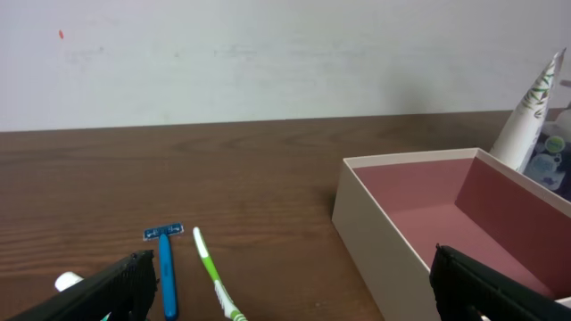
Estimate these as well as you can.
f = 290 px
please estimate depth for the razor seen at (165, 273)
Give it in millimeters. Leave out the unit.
271
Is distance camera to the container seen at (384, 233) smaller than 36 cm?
yes
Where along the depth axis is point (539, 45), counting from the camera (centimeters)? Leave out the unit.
70.7
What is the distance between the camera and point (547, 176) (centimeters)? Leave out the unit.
42.8
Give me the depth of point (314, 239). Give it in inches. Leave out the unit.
13.4
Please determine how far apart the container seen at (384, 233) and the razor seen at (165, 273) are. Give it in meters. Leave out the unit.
0.204
